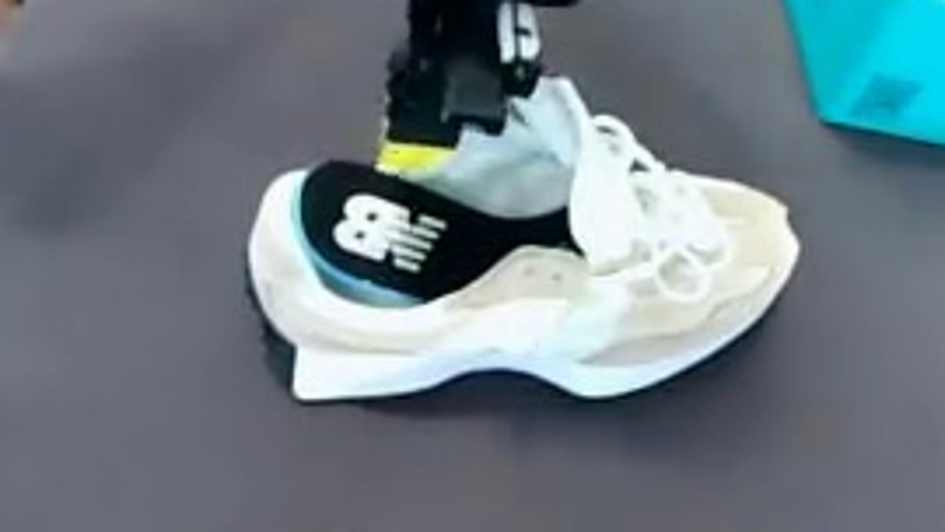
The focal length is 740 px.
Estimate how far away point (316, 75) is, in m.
0.471
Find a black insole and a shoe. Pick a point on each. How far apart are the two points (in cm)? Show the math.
Black insole: pixel (372, 229), depth ≈ 31.6 cm
Shoe: pixel (404, 288), depth ≈ 31.6 cm
Gap across the image ≈ 2.9 cm
Depth gap = 31.6 - 31.6 = 0.0 cm
Distance = √(gap across the image² + depth gap²) = √(2.9² + 0.0²) = 2.9 cm
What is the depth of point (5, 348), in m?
0.373
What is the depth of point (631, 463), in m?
0.381
